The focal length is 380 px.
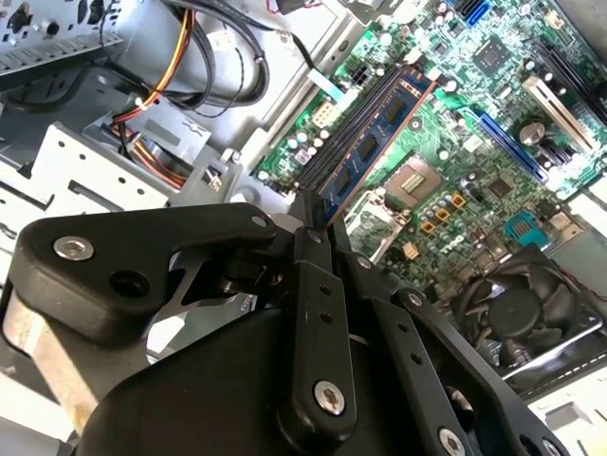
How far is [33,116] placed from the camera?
20.3cm

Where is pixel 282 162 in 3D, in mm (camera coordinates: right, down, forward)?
(-18, -57, 334)

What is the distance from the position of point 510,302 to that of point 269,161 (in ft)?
0.77

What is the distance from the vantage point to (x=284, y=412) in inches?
2.42

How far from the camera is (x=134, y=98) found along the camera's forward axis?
10.32 inches

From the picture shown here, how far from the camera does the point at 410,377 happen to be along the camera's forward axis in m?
0.07

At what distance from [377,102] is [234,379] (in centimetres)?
27.1

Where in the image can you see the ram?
[375,142]

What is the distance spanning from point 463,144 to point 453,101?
0.131 ft

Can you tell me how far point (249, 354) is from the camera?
7.2 centimetres

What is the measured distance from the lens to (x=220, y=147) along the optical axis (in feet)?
1.11

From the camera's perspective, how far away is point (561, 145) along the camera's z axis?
31.8 centimetres

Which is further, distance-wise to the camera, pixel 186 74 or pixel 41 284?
pixel 186 74

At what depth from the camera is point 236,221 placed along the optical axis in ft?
0.35

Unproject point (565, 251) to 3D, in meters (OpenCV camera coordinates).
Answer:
(0.229, 0.021, 0.323)

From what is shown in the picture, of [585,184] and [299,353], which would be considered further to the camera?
[585,184]

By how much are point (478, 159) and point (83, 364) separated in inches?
13.28

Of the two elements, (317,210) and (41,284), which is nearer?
(41,284)
